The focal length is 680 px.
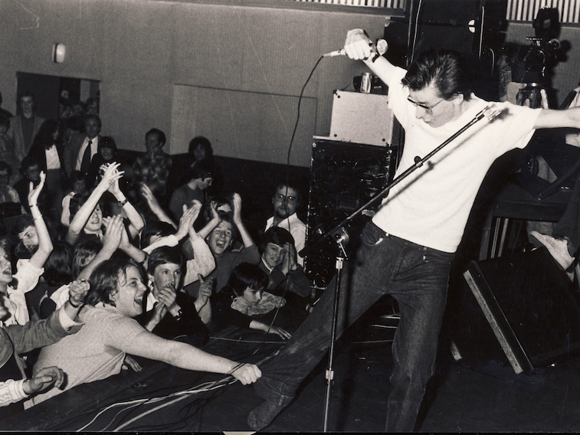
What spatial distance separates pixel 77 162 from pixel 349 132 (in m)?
1.76

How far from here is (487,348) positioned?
3.98 m

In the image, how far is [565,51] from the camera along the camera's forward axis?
15.0 ft

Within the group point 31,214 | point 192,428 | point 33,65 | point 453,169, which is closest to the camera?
point 453,169

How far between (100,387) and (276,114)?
244 centimetres

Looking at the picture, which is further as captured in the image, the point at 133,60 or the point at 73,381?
the point at 133,60

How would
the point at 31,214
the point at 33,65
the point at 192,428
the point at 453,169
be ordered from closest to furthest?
the point at 453,169 → the point at 192,428 → the point at 31,214 → the point at 33,65

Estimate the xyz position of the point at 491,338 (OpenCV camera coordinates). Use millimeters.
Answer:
(1177, 705, 3958)

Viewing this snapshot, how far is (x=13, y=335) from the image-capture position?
11.0 feet

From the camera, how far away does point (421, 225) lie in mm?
2619

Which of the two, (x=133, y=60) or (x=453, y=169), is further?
(x=133, y=60)

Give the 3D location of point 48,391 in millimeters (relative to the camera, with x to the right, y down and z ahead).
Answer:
(-1201, 867, 3355)

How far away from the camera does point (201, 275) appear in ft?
14.4

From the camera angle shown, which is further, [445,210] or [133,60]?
[133,60]

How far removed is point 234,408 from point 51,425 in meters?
0.84

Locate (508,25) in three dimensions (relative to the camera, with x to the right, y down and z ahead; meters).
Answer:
(1.47, -1.29, 4.56)

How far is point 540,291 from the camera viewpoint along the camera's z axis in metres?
3.98

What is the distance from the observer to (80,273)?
378 cm

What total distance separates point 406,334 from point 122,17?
3267 mm

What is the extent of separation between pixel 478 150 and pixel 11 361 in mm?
2417

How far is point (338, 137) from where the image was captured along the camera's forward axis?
4.07 m

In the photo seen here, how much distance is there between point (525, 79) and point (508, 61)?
0.82 feet

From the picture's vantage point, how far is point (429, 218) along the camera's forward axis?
103 inches
